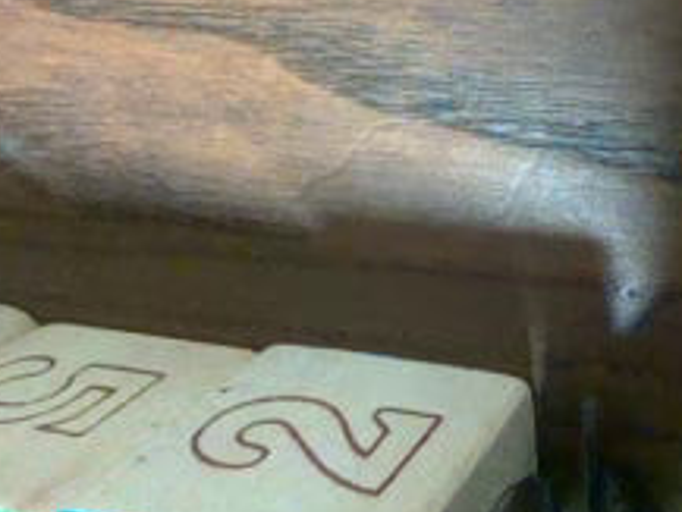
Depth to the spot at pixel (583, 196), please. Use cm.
I'd estimate 8.6cm.
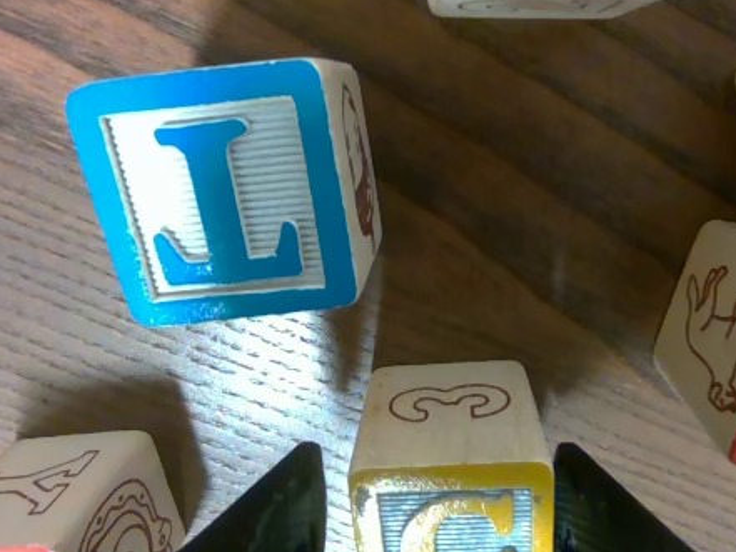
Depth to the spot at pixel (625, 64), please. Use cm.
I'd estimate 8.3cm.
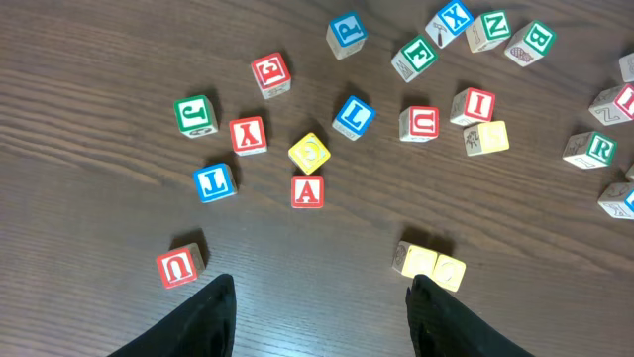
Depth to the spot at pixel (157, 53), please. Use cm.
I'd estimate 32.6cm.
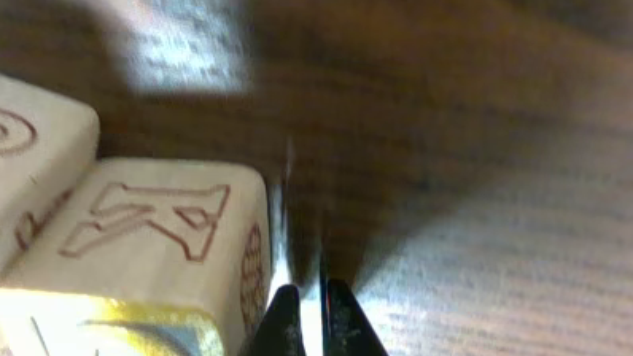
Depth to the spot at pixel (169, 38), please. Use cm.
I'd estimate 7.4cm.
